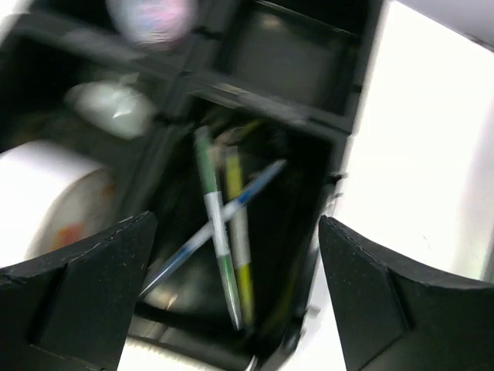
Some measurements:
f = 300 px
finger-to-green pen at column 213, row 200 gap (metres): 0.09
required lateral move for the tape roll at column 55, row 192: left
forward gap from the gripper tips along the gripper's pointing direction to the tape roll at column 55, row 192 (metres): 0.02
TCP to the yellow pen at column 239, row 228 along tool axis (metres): 0.05
